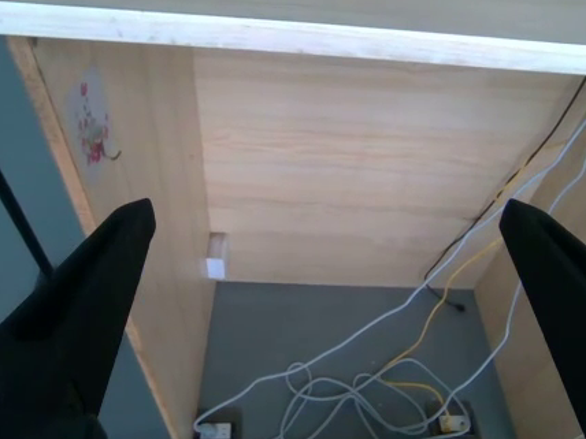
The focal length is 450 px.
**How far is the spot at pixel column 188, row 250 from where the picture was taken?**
Maybe 0.839 m.

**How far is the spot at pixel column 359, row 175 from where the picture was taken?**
Maybe 1.004 m.

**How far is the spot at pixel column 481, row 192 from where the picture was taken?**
Maybe 1.040 m.

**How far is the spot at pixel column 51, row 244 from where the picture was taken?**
Maybe 1.234 m.

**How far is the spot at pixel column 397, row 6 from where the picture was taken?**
Maybe 0.267 m.

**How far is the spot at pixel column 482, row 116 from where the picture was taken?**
Maybe 0.899 m.

